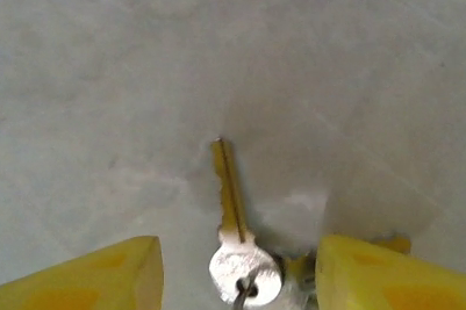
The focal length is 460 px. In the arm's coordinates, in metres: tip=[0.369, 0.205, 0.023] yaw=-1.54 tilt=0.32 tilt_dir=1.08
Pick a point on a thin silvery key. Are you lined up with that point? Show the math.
Thin silvery key: pixel (244, 266)
Spot straight below the gripper: (247, 237)
Error right in the image ≈ -0.001 m
Error up in the image ≈ -0.008 m
Image right, in the arm's axes = (cos(yaw), sin(yaw)) = (cos(-1.54), sin(-1.54)) = (0.031, -1.000)
Image up, in the arm's axes = (-sin(yaw), cos(yaw)) = (1.000, 0.031)
Move = error right × image right + error up × image up = -0.001 × (0.031, -1.000) + (-0.008) × (1.000, 0.031) = (-0.008, 0.001) m
New position = tip + move = (0.369, 0.205) + (-0.008, 0.001) = (0.361, 0.206) m
Distance to move = √((-0.008)² + 0.001²) = 0.008 m
Lined up (within 0.02 m)? 0.008 < 0.02, so yes
